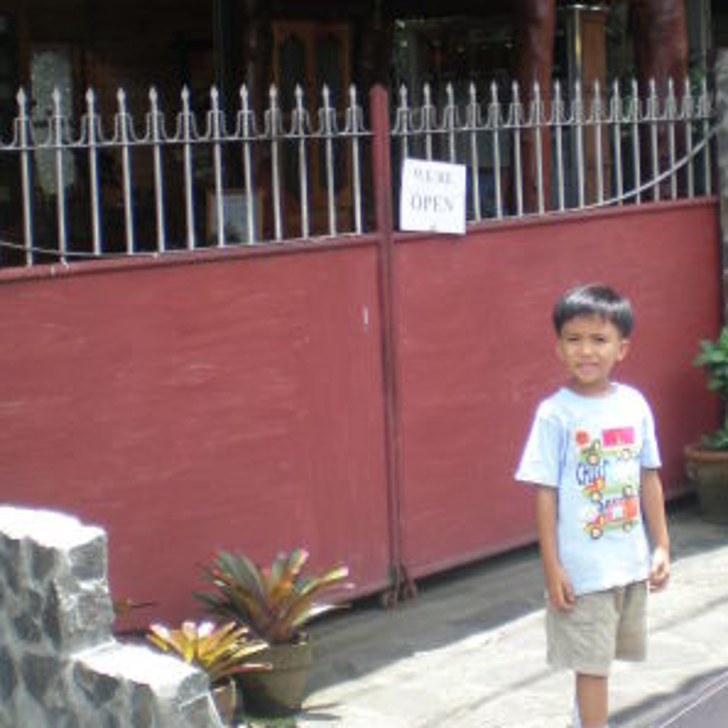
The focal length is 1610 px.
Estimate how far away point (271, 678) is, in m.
5.379
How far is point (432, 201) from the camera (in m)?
6.641
